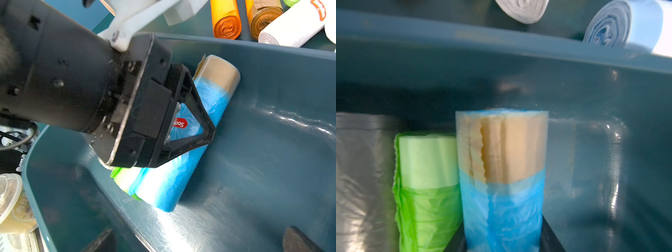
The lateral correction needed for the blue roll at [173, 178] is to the left.
